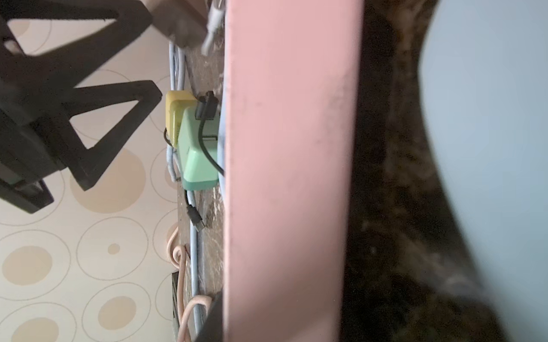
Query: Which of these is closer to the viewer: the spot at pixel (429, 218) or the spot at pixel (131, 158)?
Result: spot at pixel (429, 218)
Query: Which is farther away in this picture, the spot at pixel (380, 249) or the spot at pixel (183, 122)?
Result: spot at pixel (183, 122)
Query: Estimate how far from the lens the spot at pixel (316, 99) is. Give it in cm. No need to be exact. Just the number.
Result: 6
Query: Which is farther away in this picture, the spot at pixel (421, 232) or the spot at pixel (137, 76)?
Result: spot at pixel (137, 76)
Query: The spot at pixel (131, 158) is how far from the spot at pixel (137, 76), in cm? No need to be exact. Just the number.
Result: 13
